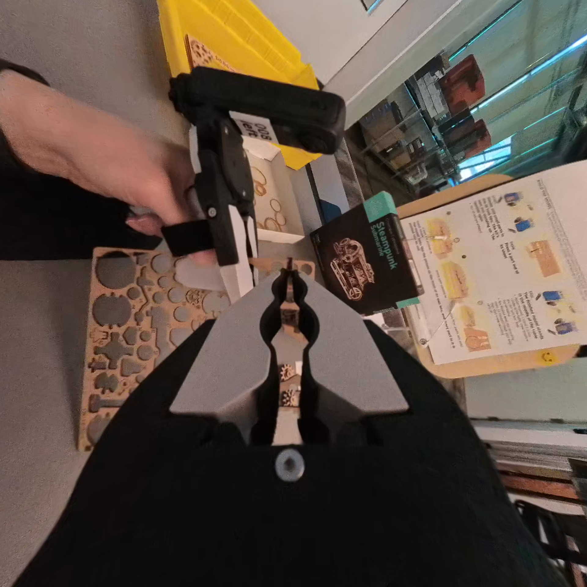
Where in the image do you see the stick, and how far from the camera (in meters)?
(289, 263), 0.150 meters

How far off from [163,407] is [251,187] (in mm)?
196

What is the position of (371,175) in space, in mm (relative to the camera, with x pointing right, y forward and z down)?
(1110, 3528, -1688)

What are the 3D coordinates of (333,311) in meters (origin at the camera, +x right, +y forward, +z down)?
(0.016, 0.100, 0.007)

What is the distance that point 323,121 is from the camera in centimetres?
16.1

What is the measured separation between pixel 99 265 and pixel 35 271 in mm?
44

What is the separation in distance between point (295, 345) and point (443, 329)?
277mm

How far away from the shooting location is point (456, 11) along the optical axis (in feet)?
7.483

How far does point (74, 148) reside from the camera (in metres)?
0.150

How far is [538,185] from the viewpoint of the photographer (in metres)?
0.415

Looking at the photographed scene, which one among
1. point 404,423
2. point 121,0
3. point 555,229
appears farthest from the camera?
point 555,229

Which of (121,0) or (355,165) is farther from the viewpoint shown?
(355,165)

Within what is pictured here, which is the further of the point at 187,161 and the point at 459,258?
the point at 459,258

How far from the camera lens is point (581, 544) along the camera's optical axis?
7.034ft

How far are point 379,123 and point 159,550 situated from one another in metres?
4.105

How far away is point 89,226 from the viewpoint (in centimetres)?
23.1

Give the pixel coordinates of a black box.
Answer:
[365, 254]

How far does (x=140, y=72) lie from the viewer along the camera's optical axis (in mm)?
338

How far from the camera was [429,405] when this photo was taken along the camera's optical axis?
6.5cm
